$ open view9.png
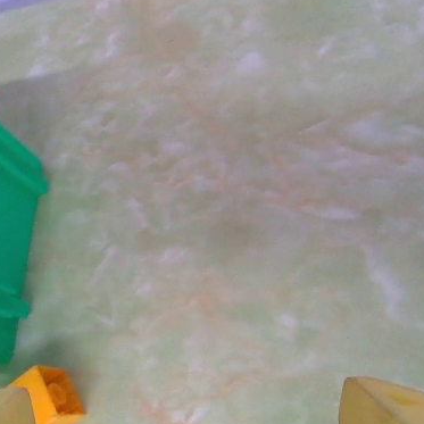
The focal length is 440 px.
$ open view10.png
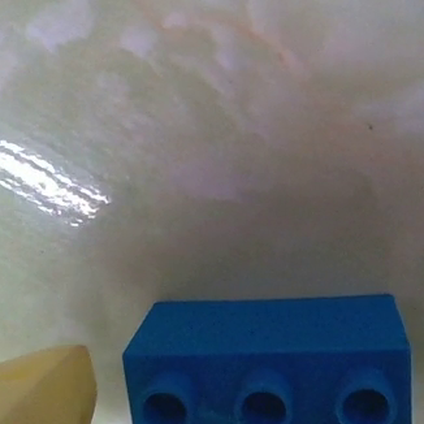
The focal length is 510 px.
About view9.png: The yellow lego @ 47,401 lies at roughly 235 mm from the camera.
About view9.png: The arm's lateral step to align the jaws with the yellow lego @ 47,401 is 71 mm to the left.
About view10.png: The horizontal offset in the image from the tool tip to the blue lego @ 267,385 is 3 mm to the left.
